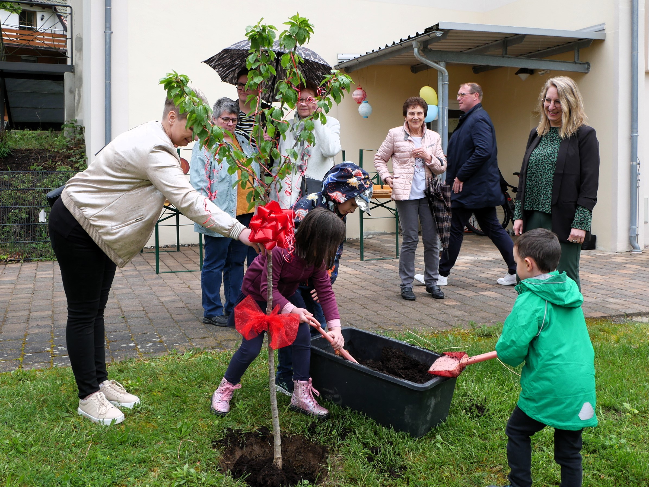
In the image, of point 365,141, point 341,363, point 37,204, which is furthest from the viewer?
point 365,141

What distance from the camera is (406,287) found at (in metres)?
5.75

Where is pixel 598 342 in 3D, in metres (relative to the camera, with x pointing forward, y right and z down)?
(4.25, 2.06, 0.74)

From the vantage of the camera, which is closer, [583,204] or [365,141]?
[583,204]

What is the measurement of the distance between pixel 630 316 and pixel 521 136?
6.39 metres

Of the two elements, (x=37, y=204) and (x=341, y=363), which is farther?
(x=37, y=204)

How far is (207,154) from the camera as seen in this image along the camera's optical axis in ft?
14.9

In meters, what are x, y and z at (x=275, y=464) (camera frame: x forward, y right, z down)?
(2.48, -0.22, 0.97)

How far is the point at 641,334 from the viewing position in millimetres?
4426

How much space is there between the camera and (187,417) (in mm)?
2928

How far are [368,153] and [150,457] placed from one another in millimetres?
8220

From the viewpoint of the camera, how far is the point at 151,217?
2.80 m

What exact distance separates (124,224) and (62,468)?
1.12m

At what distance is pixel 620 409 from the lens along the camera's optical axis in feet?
10.1

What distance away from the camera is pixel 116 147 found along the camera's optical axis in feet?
8.82

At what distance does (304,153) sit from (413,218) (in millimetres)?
2833

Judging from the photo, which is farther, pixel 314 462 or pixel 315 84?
pixel 315 84

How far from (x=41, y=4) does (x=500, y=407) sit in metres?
12.0

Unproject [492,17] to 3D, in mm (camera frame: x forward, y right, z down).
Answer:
(11039, 3291, -4428)

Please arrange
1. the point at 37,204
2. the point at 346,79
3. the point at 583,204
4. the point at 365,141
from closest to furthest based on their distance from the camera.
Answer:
the point at 346,79 → the point at 583,204 → the point at 37,204 → the point at 365,141

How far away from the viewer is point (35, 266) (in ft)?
24.7

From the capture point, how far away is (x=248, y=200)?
2.39 meters

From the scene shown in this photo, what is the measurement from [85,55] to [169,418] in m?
8.19
